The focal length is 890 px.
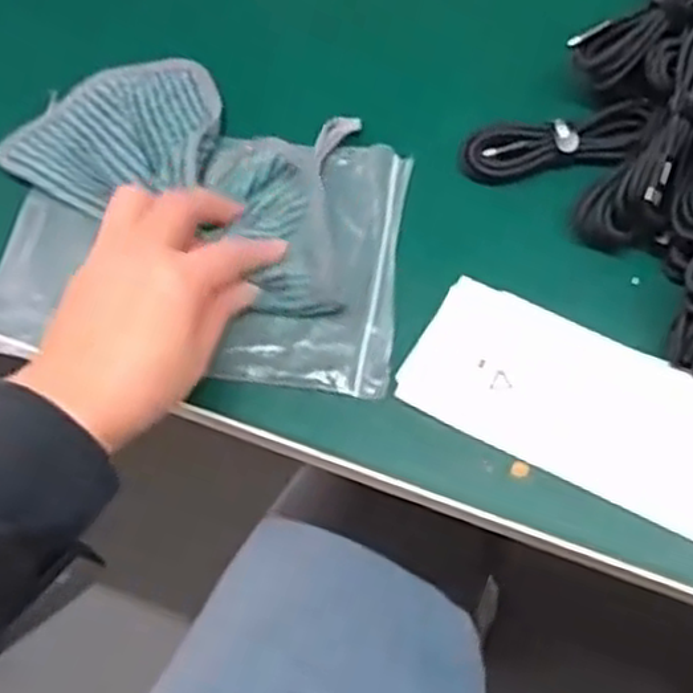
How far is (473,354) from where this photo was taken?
451mm

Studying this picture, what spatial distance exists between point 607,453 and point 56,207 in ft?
1.08

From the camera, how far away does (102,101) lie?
21.48 inches

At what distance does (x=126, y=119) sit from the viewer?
0.55 m

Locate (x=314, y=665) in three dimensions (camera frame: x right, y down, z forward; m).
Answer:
(-0.014, 0.172, 0.480)

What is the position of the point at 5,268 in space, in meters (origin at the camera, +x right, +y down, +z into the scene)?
(-0.173, -0.039, 0.523)

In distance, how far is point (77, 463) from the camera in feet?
1.32

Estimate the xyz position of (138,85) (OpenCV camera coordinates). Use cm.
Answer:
(-11.2, -14.6, 55.3)

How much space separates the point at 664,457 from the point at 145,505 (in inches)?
13.76

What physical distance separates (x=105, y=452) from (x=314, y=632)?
0.16 m

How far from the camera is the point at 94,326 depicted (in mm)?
421

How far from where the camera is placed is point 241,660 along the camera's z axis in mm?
487

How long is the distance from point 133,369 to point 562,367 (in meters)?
0.20

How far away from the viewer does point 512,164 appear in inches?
19.56

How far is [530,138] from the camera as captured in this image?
19.50 inches

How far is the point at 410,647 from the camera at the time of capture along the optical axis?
0.51 metres
